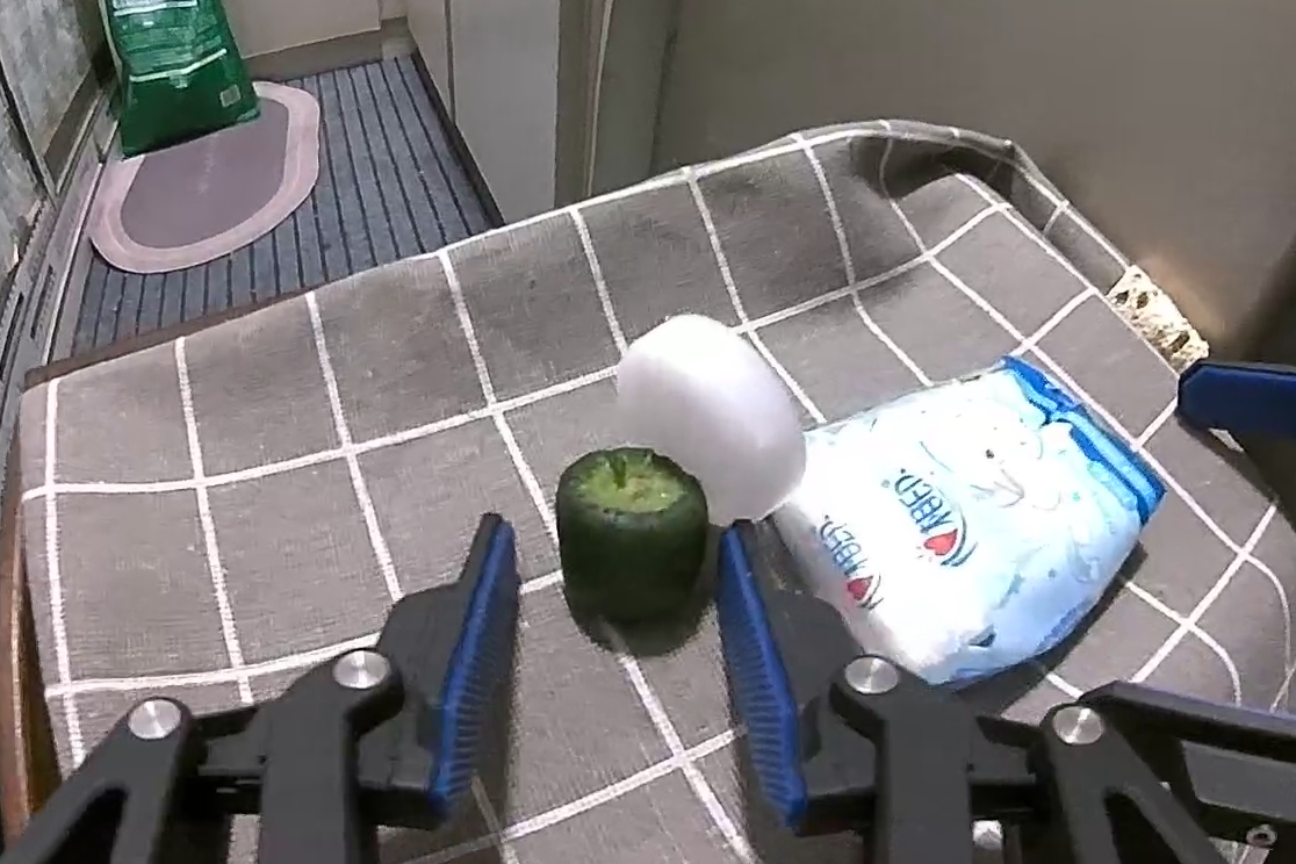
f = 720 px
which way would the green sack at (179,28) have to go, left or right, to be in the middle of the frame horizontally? Right.
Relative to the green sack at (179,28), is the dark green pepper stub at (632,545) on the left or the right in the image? Right.
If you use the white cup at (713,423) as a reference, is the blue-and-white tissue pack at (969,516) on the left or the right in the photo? Right.
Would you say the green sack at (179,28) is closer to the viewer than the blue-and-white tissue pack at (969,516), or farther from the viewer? Farther.
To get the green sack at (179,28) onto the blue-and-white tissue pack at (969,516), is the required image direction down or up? Down.
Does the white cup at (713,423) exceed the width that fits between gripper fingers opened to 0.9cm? Yes.
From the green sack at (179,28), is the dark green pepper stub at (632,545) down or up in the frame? Down.
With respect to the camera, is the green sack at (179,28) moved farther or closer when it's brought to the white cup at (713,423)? Closer.
